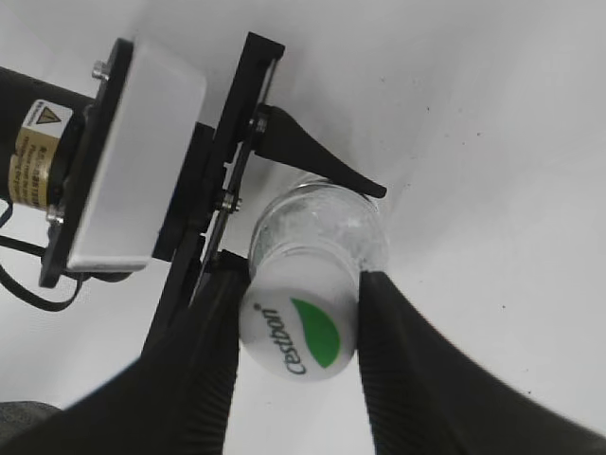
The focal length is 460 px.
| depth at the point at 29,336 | 34 cm |
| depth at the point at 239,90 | 21 cm |
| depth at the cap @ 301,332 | 11 cm |
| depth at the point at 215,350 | 9 cm |
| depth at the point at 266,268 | 12 cm |
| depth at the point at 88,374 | 34 cm |
